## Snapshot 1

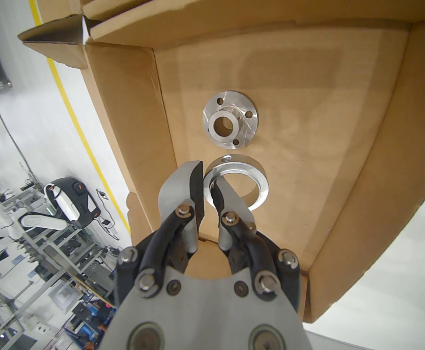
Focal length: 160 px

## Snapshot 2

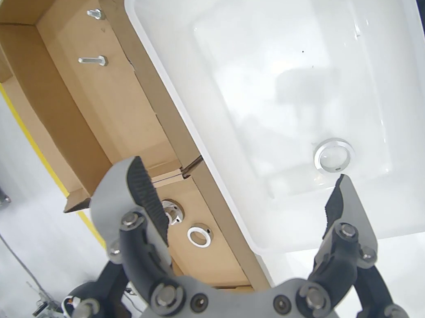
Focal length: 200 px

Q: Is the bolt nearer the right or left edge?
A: right
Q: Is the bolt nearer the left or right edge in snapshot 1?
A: left
